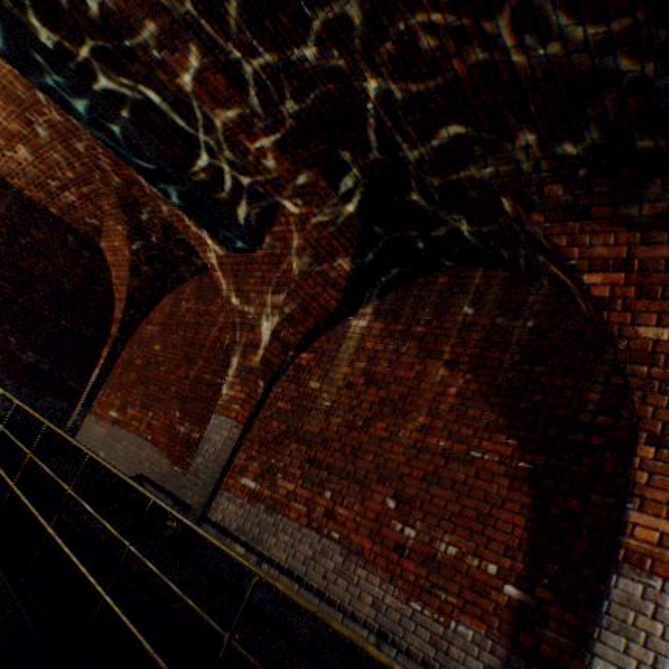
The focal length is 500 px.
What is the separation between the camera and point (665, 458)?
3.55 metres

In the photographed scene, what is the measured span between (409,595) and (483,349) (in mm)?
2479

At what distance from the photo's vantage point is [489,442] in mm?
4616

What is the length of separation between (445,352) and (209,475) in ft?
11.2

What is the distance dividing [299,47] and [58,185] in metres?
6.17

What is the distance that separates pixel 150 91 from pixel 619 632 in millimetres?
5796

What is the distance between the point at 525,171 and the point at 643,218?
85 centimetres

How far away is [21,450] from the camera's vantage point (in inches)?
332

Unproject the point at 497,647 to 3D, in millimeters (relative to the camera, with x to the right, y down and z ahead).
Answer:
(1260, 2450, 3693)

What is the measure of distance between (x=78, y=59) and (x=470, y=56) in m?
3.51

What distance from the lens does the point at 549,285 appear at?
501 cm

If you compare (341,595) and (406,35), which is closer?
(406,35)

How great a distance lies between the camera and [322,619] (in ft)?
7.28

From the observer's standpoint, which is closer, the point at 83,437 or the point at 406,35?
the point at 406,35

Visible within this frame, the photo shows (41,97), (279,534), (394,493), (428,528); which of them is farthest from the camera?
(41,97)

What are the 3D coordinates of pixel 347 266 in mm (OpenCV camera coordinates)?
(135, -771, 6264)

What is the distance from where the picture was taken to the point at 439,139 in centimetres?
421

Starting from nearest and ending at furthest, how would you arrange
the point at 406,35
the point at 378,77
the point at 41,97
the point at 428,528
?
the point at 406,35, the point at 378,77, the point at 428,528, the point at 41,97

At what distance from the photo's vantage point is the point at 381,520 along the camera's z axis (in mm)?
4794

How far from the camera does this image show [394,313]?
613cm

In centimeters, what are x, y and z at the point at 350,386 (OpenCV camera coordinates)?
(18, 66, 593)

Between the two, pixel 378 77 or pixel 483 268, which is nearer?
pixel 378 77

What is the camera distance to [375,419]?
548cm
